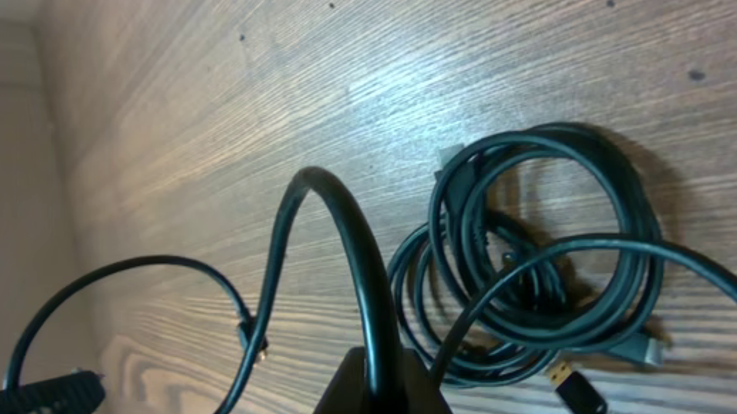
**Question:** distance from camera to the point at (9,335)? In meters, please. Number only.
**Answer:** 0.75

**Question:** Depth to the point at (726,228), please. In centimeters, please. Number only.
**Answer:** 17

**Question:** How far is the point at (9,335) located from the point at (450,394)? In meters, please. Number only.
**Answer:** 0.78

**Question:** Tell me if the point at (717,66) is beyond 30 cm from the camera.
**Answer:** No.

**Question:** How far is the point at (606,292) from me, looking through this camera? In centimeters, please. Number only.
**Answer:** 18

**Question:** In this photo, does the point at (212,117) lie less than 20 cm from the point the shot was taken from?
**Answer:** No.

